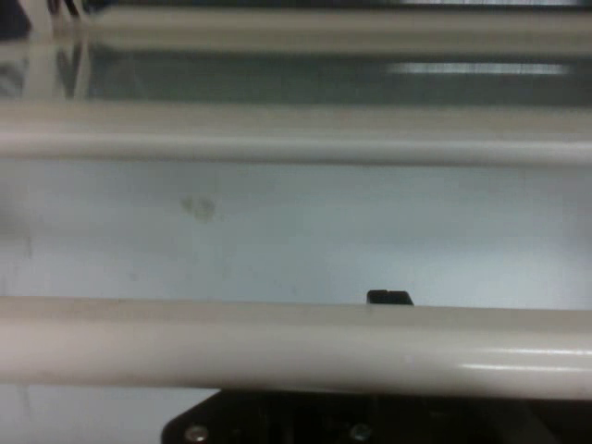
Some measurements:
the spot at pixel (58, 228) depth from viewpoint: 13.0 in
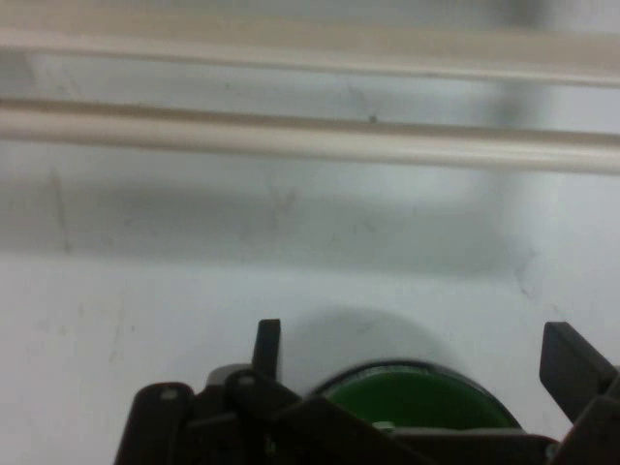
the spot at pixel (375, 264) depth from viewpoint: 15.9 in
